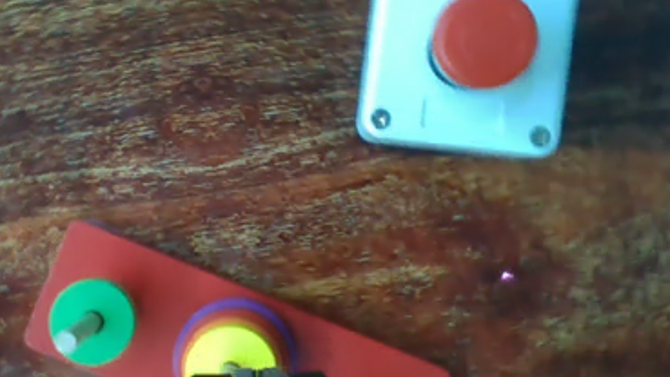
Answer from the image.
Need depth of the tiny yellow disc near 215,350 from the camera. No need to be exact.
Roughly 32 centimeters.
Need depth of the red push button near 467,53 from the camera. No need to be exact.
Roughly 27 centimeters.
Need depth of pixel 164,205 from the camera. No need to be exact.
Roughly 36 centimeters.
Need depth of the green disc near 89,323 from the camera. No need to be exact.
Roughly 31 centimeters.
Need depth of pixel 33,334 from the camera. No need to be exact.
Roughly 35 centimeters.
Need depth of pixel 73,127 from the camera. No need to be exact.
Roughly 36 centimeters.
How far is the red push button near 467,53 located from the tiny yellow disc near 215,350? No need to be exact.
It comes to 15 centimeters.
